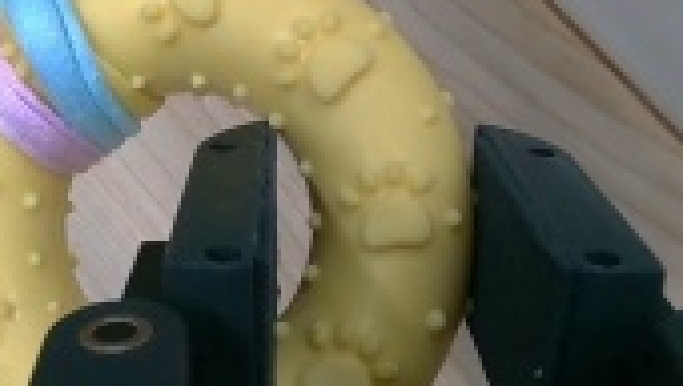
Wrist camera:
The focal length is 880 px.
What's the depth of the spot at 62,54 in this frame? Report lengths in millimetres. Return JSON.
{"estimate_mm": 92}
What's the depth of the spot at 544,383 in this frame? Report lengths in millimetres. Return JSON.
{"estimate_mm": 79}
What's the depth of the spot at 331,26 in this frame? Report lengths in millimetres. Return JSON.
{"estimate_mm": 94}
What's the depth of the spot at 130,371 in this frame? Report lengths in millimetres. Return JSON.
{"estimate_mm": 66}
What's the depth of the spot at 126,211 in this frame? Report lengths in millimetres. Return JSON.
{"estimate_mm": 216}
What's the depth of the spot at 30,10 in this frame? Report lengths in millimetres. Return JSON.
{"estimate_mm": 92}
